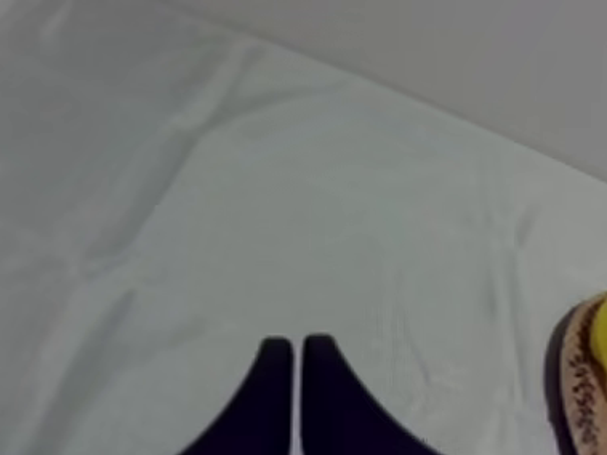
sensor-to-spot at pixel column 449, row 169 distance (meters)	0.580
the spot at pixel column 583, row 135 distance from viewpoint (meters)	0.664
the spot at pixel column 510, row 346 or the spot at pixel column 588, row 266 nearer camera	spot at pixel column 510, row 346
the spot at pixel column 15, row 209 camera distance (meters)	0.378
